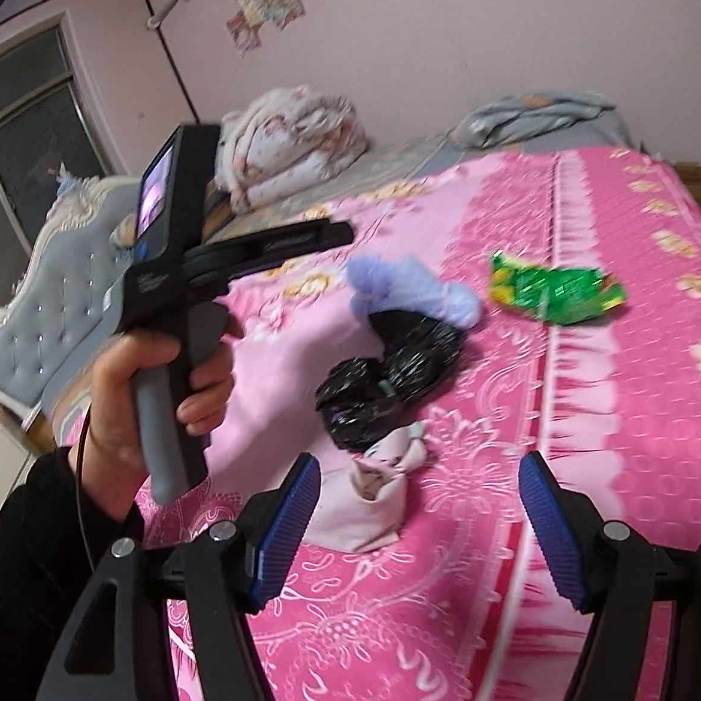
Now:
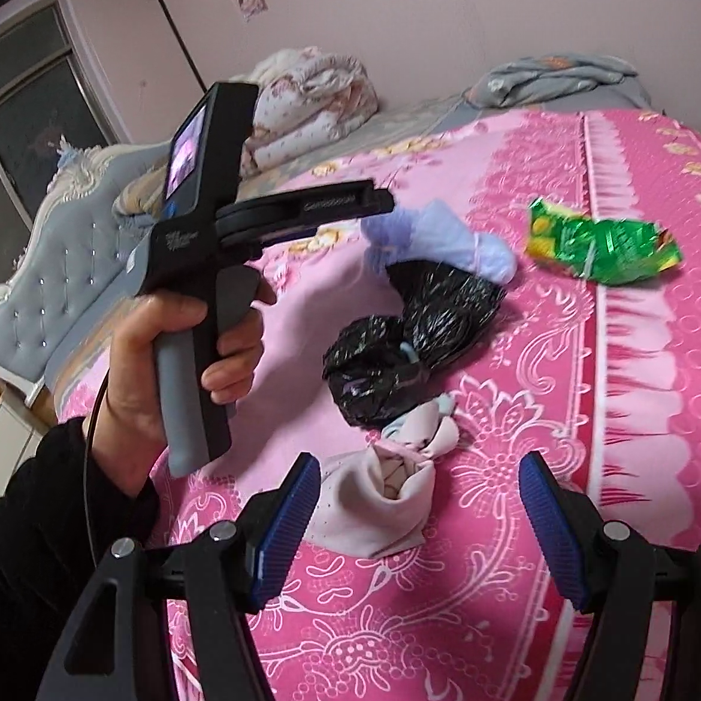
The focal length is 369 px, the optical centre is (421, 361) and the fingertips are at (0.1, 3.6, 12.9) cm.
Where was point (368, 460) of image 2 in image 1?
[351, 471]
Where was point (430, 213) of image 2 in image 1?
[405, 268]
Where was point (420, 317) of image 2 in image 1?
[396, 359]
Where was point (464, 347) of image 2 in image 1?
[433, 382]
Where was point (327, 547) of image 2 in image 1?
[320, 544]
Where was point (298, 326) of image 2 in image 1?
[295, 365]
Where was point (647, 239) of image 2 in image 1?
[590, 285]
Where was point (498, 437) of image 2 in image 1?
[459, 456]
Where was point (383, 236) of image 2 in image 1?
[367, 286]
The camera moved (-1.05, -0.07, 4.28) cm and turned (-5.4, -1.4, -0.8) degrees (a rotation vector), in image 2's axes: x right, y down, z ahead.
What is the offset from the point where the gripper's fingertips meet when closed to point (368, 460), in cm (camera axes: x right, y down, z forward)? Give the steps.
Same point in image 1: (351, 471)
Lens distortion: too large to triangulate
Depth: about 14.0 cm
Right of the camera = (x - centre x) * depth / focal length = (368 - 421) * 14.0 / 369 = -2.0 cm
Down from the camera = (y - centre y) * depth / focal length = (460 - 361) * 14.0 / 369 = 3.8 cm
Offset = (right, down, depth) - fingertips = (-2.0, 3.8, 14.0) - (0.1, 3.6, 12.9) = (-2.1, 0.2, 1.1) cm
If I closed now, would that point be between the fingertips? maybe
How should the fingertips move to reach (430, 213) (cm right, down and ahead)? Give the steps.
Same point in image 1: (405, 268)
Lens distortion: too large to triangulate
Depth: about 24.4 cm
Right of the camera: about 0.6 cm
Down from the camera: about -10.4 cm
Offset = (right, down, depth) - fingertips = (0.6, -10.4, 24.4) - (0.1, 3.6, 12.9) = (0.5, -14.0, 11.5) cm
If I closed now, would that point be between the fingertips? no
